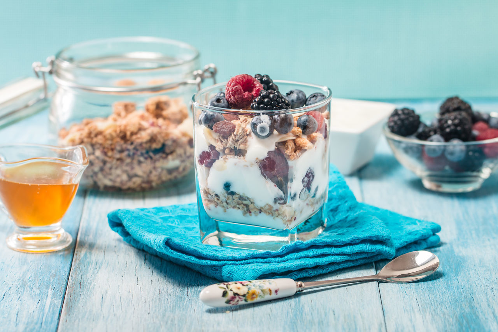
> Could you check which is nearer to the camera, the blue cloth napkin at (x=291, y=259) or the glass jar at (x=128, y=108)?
blue cloth napkin
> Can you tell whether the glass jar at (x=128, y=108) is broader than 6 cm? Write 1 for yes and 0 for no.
1
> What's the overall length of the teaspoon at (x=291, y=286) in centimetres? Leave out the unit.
13.7
